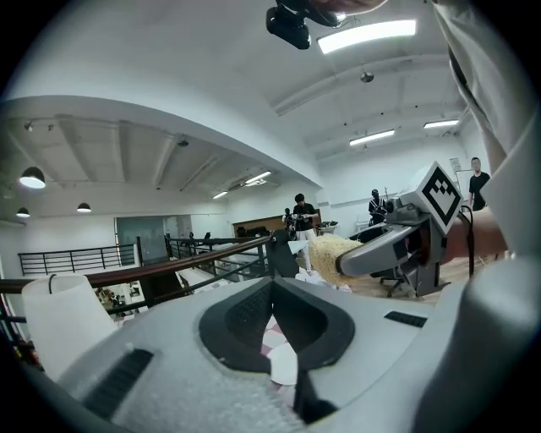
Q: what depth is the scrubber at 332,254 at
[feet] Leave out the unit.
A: 0.4
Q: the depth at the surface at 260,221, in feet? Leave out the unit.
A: 19.3
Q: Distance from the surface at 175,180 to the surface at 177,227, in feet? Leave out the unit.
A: 7.5
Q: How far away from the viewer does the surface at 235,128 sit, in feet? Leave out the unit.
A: 4.4
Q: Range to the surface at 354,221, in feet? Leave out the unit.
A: 13.5
